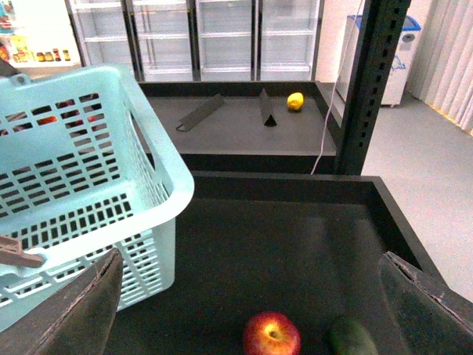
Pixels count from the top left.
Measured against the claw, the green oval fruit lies right.
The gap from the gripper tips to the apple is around 36.9 centimeters.
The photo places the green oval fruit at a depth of 43.0 centimeters.
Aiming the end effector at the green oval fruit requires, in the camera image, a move down.
